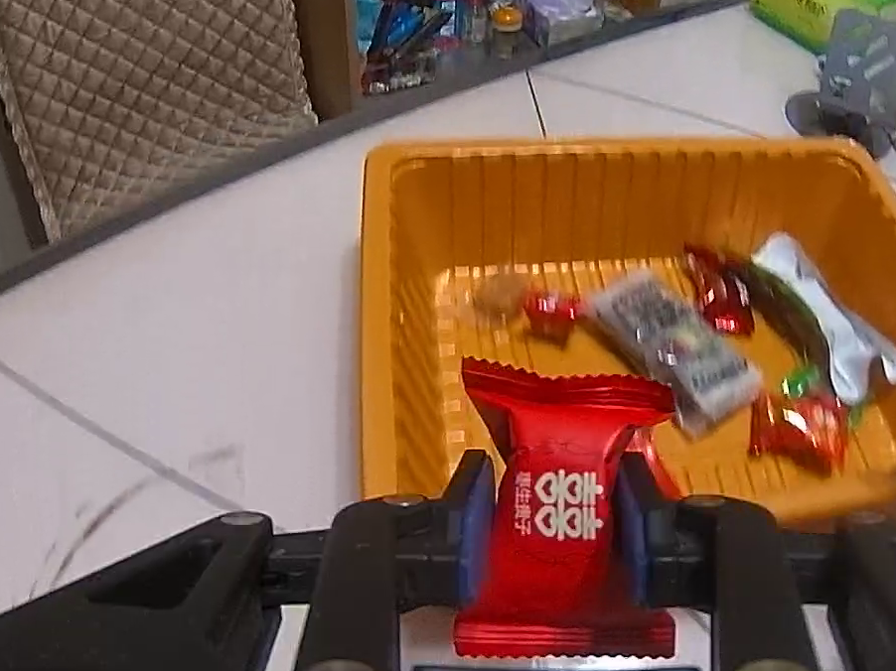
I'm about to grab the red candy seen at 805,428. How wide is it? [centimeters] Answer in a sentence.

Edge to edge, the red candy seen at 805,428 spans 3.0 cm.

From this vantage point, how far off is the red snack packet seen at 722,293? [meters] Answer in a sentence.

In this image, the depth of the red snack packet seen at 722,293 is roughly 0.375 m.

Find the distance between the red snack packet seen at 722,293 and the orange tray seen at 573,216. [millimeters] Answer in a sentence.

The estimated distance from the orange tray seen at 573,216 to the red snack packet seen at 722,293 is 86 mm.

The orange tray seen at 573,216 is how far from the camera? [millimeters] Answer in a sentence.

Looking through the camera, the orange tray seen at 573,216 is about 384 mm away.

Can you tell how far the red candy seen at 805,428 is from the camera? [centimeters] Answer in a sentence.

Relative to the camera, the red candy seen at 805,428 sits at a depth of 31.9 cm.

